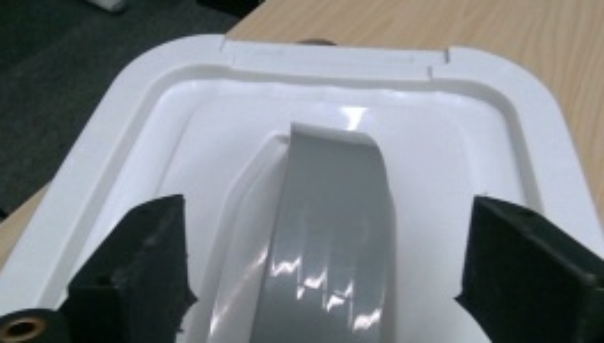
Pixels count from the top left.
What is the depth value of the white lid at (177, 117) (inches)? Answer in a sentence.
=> Looking through the camera, the white lid at (177, 117) is about 7.5 inches away.
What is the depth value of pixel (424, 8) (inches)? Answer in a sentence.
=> Looking through the camera, pixel (424, 8) is about 18.5 inches away.
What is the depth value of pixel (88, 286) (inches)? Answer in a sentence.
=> Looking through the camera, pixel (88, 286) is about 2.6 inches away.
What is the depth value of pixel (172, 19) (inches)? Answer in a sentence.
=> Looking through the camera, pixel (172, 19) is about 67.0 inches away.
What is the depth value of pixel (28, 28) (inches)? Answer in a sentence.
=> Looking through the camera, pixel (28, 28) is about 66.6 inches away.
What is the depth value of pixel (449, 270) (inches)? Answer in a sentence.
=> Looking through the camera, pixel (449, 270) is about 5.7 inches away.
